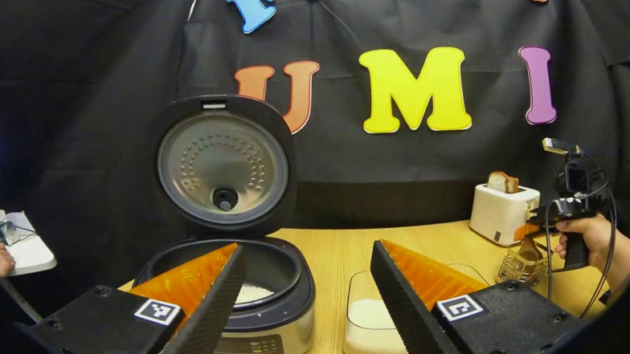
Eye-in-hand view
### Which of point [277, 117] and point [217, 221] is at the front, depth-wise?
point [277, 117]

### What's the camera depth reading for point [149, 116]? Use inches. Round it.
approximately 31 in

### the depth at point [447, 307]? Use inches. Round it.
approximately 3 in

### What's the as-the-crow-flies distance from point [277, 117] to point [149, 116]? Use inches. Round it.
approximately 30 in

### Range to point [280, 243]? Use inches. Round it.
approximately 15 in

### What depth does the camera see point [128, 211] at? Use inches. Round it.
approximately 30 in

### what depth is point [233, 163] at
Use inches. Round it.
approximately 14 in

